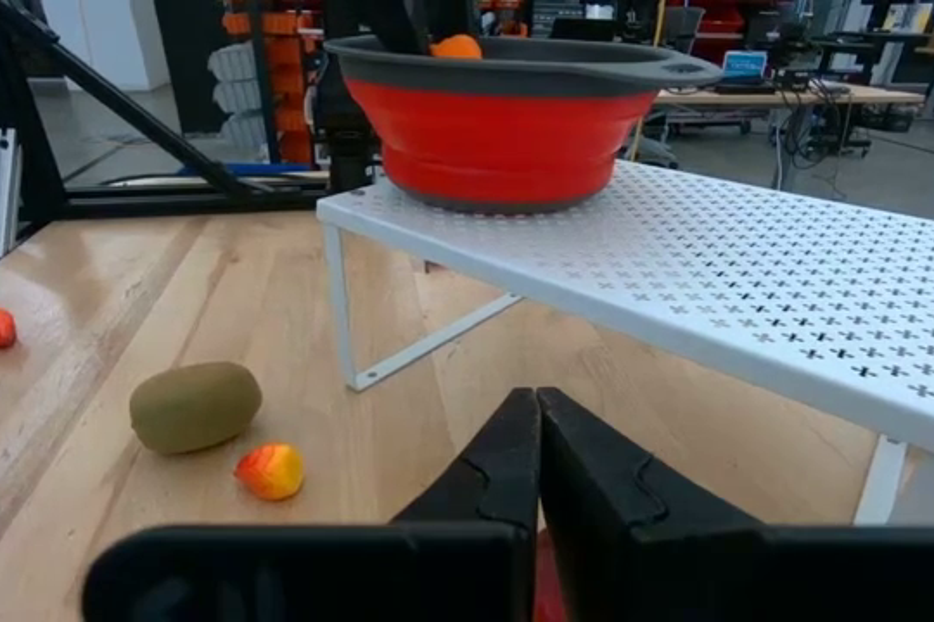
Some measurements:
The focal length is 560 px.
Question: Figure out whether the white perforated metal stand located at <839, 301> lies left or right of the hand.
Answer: Right.

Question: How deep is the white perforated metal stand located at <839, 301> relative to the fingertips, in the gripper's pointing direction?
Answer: About 0.115 m.

